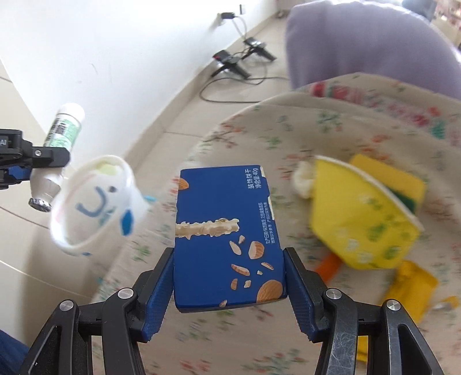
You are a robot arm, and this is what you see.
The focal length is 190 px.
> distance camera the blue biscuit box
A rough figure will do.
Roughly 11 cm
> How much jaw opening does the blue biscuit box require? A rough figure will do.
Roughly 6 cm
